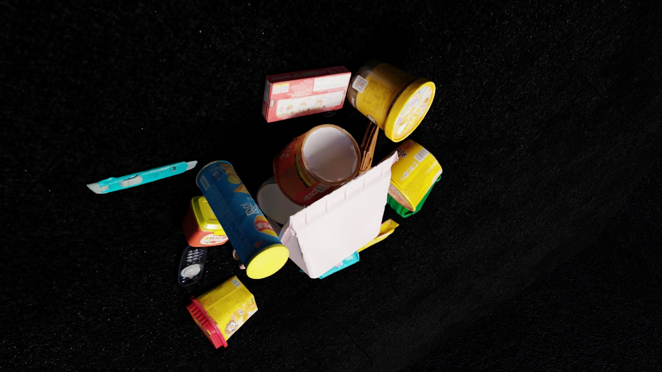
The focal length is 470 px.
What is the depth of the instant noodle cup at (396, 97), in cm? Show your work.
Opposite edges: (357, 71), (422, 120)
Actual span ≈ 14.2 cm
Span in pixels = √((422 - 357)² + (120 - 71)²) = 81 px
Depth = focal length × actual span / span in pixels = 470 × 14.2 / 81 = 82.4 cm
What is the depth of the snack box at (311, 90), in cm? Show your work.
Opposite edges: (262, 99), (347, 88)
Actual span ≈ 14.4 cm
Span in pixels = √((347 - 262)² + (99 - 88)²) = 86 px
Depth = focal length × actual span / span in pixels = 470 × 14.4 / 86 = 78.7 cm
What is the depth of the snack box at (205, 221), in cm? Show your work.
Opposite edges: (193, 197), (219, 245)
Actual span ≈ 9.9 cm
Span in pixels = √((219 - 193)² + (245 - 197)²) = 55 px
Depth = focal length × actual span / span in pixels = 470 × 9.9 / 55 = 84.6 cm
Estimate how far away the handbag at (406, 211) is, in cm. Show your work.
Opposite edges: (387, 198), (440, 179)
Actual span ≈ 14.5 cm
Span in pixels = √((440 - 387)² + (198 - 179)²) = 56 px
Depth = focal length × actual span / span in pixels = 470 × 14.5 / 56 = 121.7 cm
